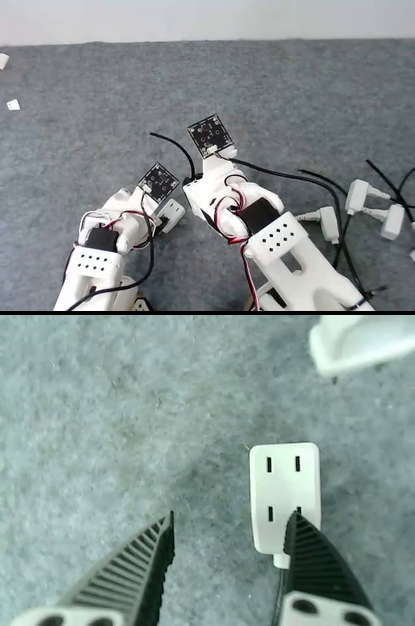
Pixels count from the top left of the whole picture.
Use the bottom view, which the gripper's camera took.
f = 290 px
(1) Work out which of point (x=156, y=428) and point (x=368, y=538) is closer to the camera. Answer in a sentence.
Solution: Between point (x=156, y=428) and point (x=368, y=538), the lens is nearest to point (x=368, y=538).
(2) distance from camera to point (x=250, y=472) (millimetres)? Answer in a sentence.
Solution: Relative to the camera, point (x=250, y=472) sits at a depth of 134 millimeters.
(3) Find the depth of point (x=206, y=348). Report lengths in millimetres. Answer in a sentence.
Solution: Point (x=206, y=348) has a depth from the camera of 146 millimeters.
